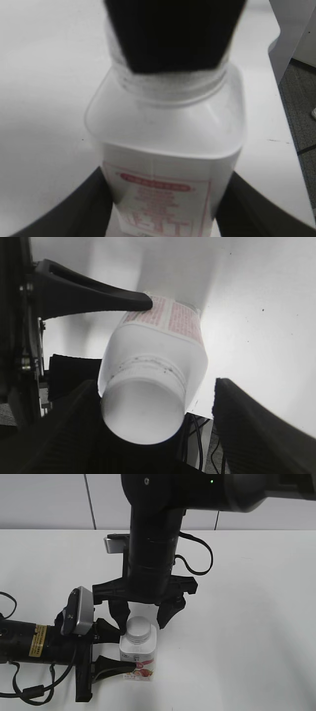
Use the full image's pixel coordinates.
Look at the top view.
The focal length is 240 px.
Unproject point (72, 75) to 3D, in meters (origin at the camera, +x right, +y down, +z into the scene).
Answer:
(-0.082, -0.034, 0.235)

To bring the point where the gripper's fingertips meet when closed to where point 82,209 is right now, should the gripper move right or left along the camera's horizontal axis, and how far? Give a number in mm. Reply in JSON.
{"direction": "left", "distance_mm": 27}

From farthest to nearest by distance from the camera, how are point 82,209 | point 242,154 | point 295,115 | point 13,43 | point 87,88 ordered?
point 295,115
point 13,43
point 87,88
point 242,154
point 82,209

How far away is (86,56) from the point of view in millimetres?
256

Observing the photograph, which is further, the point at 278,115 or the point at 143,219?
the point at 278,115

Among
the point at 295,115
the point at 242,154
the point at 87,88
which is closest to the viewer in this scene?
the point at 242,154

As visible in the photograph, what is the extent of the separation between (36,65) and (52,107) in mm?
66

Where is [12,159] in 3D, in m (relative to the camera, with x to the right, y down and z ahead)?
(-0.102, 0.034, 0.171)

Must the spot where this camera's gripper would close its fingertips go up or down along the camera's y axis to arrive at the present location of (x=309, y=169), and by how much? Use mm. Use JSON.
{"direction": "down", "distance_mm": 158}

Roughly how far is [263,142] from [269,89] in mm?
64

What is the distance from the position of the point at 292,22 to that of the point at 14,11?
0.517 m

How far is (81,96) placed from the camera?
0.215 m

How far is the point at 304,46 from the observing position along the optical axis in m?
0.955

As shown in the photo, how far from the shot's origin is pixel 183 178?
0.263ft

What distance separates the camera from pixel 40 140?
0.598ft

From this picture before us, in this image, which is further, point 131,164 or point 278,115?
point 278,115

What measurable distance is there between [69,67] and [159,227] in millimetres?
187

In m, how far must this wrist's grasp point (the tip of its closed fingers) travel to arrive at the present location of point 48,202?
0.080

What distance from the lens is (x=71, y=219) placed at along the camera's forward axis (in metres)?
0.074

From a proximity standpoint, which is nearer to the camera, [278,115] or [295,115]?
[278,115]

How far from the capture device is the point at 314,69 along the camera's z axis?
3.550 ft

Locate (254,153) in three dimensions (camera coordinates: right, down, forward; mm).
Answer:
(70, 31, 176)

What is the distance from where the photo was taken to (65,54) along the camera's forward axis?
25.9 cm

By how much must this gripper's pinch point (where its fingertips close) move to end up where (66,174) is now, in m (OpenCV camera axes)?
(-0.064, 0.008, 0.044)

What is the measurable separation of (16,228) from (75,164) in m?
0.048

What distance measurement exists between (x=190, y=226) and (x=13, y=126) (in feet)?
0.519

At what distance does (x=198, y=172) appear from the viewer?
7.8 cm
